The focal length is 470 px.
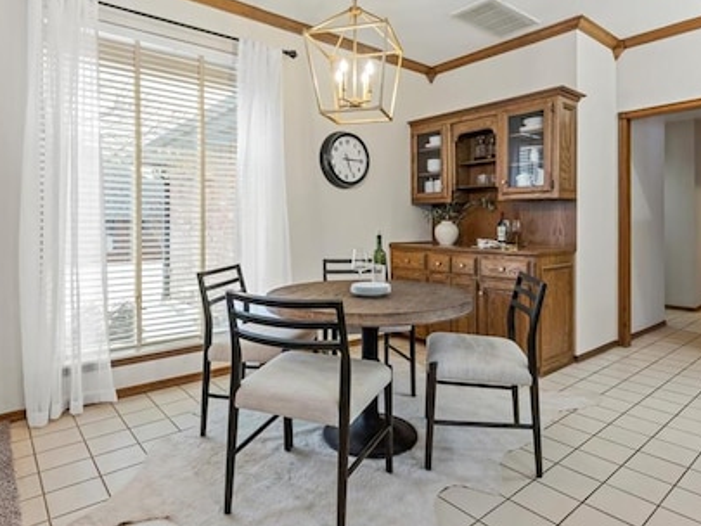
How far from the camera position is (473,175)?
4459 millimetres

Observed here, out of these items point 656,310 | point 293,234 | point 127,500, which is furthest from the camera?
point 656,310

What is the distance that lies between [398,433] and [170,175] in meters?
2.28

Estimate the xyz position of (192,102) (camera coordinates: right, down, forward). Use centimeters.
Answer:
(-114, -117, 335)

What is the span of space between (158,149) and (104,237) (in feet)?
2.34

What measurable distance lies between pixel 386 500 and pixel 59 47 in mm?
3006

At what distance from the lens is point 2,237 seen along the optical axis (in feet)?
8.96

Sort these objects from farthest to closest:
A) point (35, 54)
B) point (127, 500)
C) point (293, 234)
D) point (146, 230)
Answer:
point (293, 234) → point (146, 230) → point (35, 54) → point (127, 500)

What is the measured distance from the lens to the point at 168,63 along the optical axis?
3217 mm

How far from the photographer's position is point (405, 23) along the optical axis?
376 cm

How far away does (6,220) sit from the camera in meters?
2.73

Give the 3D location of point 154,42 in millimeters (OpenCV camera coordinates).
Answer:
(-1339, -1520, 3132)

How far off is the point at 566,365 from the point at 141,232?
3.36m

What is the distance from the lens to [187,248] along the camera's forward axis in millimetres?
3411

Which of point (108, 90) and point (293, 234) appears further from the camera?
point (293, 234)

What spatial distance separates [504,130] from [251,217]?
225 cm

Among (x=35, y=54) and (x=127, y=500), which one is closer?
(x=127, y=500)

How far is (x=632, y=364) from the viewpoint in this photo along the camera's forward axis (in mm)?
3820

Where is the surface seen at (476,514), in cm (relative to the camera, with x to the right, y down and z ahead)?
(51, 101, 194)

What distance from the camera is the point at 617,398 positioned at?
10.2 feet

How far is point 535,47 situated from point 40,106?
3724 mm

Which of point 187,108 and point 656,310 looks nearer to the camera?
point 187,108

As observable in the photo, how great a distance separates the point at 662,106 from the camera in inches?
152
